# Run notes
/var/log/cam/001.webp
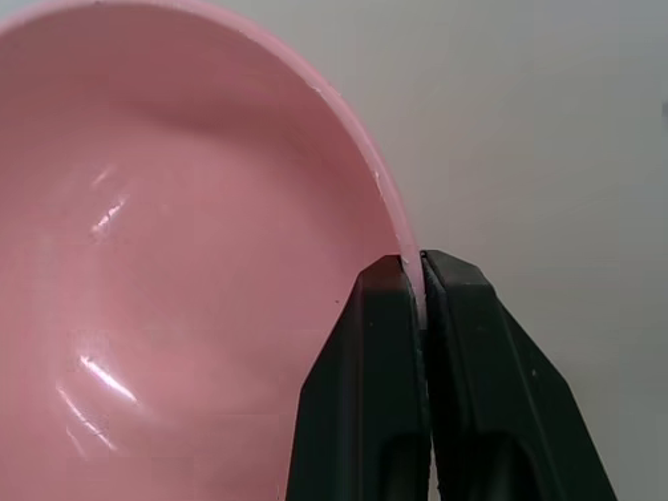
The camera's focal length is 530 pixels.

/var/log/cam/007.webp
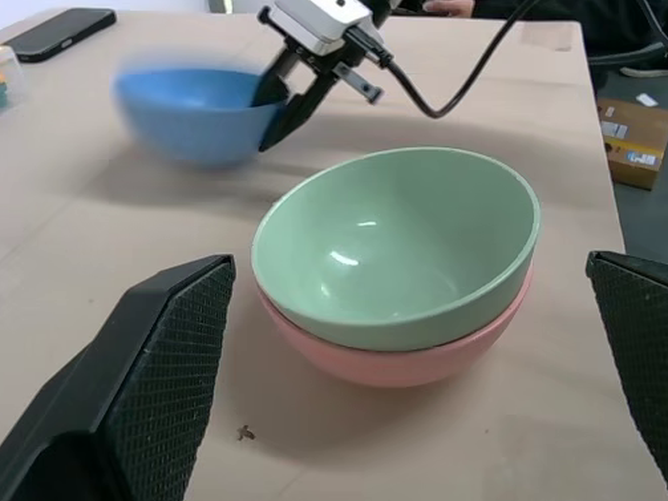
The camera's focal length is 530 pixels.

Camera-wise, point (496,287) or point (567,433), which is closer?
point (496,287)
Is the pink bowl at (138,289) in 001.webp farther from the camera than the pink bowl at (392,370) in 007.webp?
No.
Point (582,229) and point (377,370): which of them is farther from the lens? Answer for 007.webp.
point (582,229)
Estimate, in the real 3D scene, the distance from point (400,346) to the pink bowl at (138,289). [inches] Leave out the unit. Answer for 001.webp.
3.9
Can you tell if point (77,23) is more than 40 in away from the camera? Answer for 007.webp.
No.
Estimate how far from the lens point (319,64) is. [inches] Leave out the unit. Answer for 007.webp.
14.1
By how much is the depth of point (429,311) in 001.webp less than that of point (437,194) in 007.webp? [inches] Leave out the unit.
9.0
